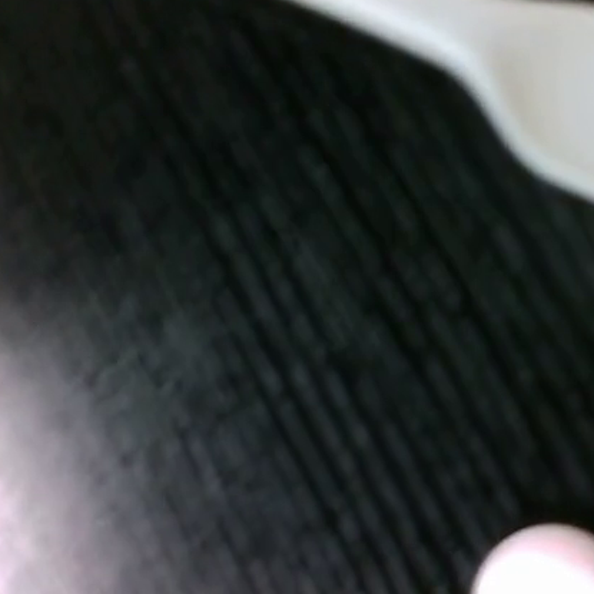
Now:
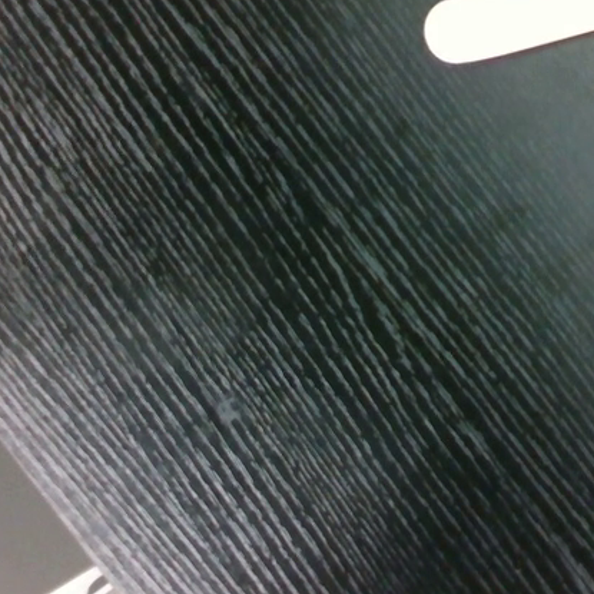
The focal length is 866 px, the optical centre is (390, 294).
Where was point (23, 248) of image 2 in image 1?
out of view
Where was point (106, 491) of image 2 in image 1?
out of view
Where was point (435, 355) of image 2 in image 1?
out of view
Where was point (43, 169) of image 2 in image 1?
out of view
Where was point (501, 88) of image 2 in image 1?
out of view
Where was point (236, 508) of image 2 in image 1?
out of view
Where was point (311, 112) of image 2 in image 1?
out of view
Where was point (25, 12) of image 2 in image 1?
out of view
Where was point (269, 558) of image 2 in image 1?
out of view
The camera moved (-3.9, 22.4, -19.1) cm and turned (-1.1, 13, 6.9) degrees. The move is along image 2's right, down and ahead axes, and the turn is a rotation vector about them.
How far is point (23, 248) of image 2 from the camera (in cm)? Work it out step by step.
In image 1: out of view, so can't triangulate
Depth by eye ≈ 30.5 cm
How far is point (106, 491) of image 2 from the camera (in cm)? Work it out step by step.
In image 1: out of view, so can't triangulate
Depth by eye ≈ 30.5 cm
